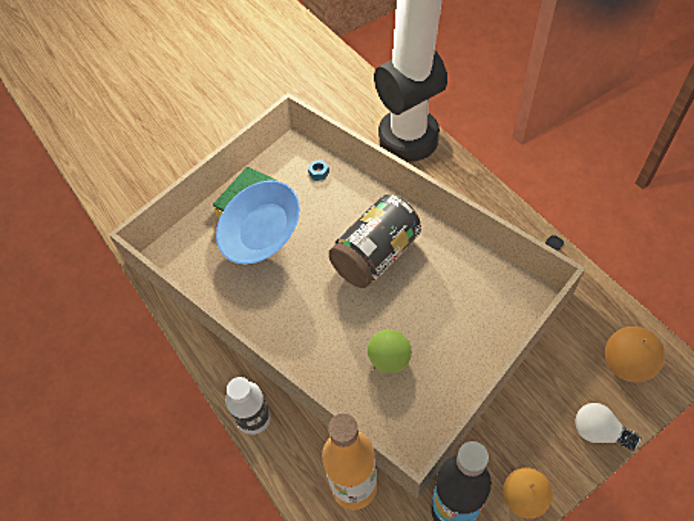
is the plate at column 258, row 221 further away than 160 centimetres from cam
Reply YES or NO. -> NO
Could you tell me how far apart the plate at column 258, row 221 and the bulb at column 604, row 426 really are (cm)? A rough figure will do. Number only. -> 60
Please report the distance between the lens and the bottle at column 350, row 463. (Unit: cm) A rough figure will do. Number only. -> 69
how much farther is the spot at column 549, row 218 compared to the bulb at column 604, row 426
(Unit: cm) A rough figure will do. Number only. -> 136
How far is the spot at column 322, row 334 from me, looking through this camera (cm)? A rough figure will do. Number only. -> 97
